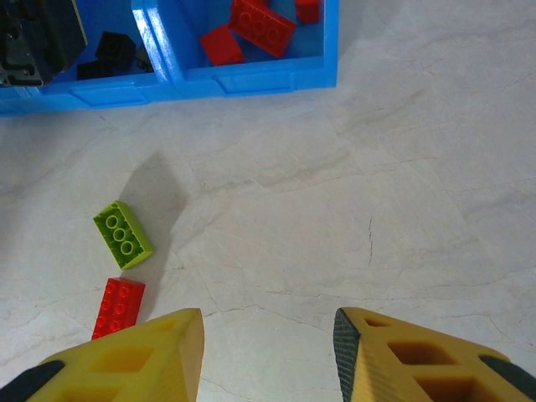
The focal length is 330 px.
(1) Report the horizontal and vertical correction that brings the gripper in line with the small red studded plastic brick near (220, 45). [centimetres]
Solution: 4.7cm left / 6.8cm up.
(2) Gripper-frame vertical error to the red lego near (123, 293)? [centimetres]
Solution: 14.6cm down.
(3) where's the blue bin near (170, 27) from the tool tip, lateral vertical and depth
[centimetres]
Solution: 8.2cm left / 8.3cm up / 24.6cm forward.
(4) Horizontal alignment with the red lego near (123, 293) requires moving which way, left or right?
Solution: Left.
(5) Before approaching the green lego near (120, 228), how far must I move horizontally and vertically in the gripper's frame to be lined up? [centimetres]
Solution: 14.8cm left / 9.7cm down.
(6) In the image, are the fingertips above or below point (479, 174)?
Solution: Below.
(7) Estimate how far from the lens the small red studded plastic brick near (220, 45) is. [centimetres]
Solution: 32.9cm.
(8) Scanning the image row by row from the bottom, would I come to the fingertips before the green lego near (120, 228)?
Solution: Yes.
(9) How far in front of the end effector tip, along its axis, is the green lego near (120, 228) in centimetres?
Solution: 21.6cm.
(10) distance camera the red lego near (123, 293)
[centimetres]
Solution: 31.5cm.
